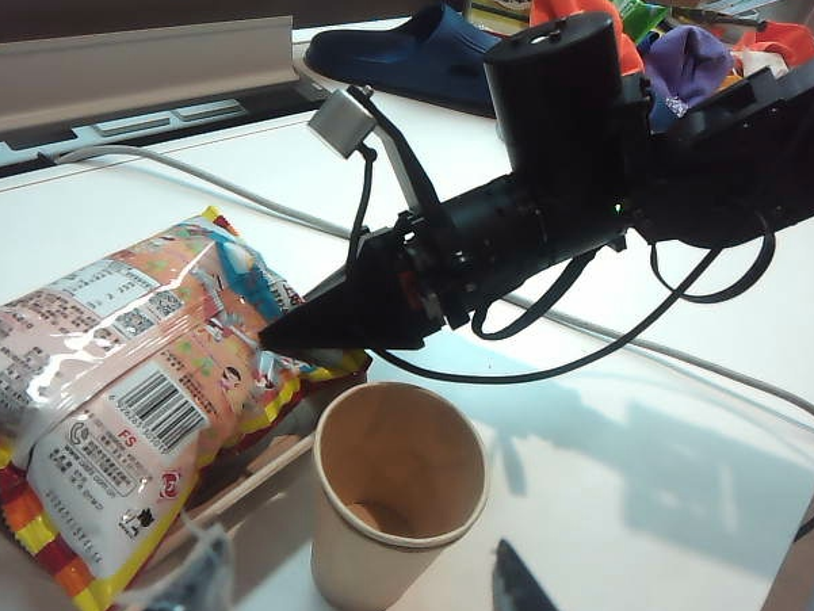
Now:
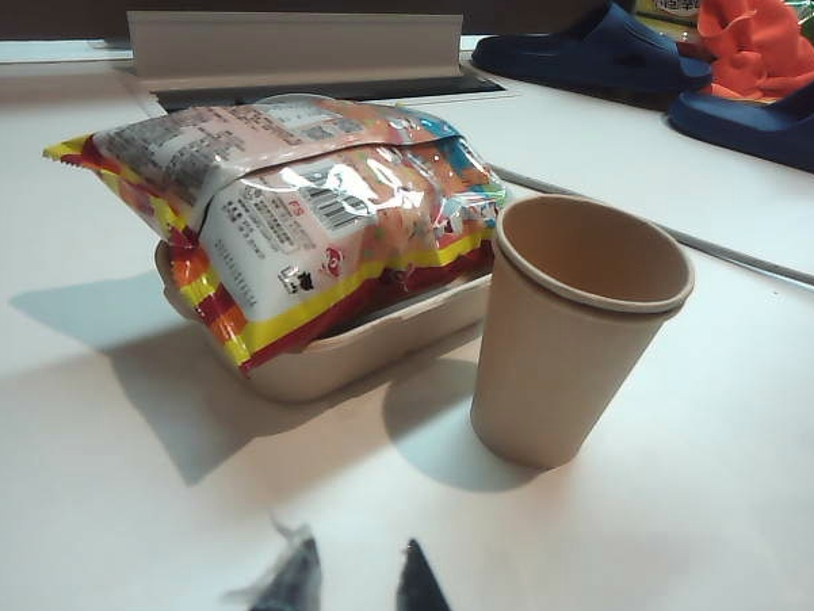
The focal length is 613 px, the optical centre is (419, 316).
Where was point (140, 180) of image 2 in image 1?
out of view
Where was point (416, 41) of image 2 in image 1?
[246, 48]
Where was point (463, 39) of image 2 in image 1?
[297, 33]
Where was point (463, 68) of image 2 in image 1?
[298, 70]
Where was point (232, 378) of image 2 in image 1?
hidden
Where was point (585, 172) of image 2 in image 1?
hidden
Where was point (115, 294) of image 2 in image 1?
out of view
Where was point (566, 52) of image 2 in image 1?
[404, 58]
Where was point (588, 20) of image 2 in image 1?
[424, 22]
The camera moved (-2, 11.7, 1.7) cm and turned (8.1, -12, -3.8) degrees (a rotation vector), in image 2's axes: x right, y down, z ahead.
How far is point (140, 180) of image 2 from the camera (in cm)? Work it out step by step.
In image 1: out of view, so can't triangulate
Depth: about 24.7 cm
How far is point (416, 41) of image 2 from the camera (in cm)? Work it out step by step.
In image 1: (246, 48)
Lens distortion: small
With the camera's turn undone = (246, 48) rotated by (-8.1, 12, 3.8) degrees = (398, 147)
Parallax in y = 147 - 41 = 106 px
Pixels from centre = 147 - 316 = -169 px
Depth = (focal length * move down - pixels from centre * move ahead) / parallax = (613 * 11.7 - (-169) * 1.7) / 106 = (7172.1 - (-287.3)) / 106 = 7459.4 / 106 = 70.4 cm
